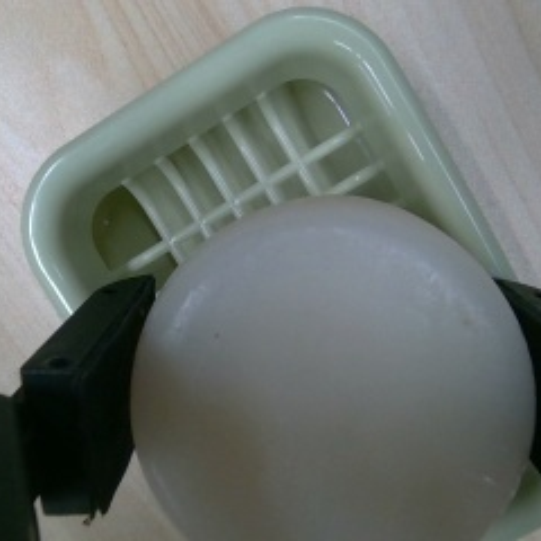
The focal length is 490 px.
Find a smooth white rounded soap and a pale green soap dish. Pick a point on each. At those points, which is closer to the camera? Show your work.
Smooth white rounded soap: pixel (334, 393), depth ≈ 7.2 cm
Pale green soap dish: pixel (285, 120), depth ≈ 11.3 cm
Compare the depths: 7.2 < 11.3
Closer to the camera: smooth white rounded soap
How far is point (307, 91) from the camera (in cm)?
11.6
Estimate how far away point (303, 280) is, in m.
0.071
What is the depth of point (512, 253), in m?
0.129
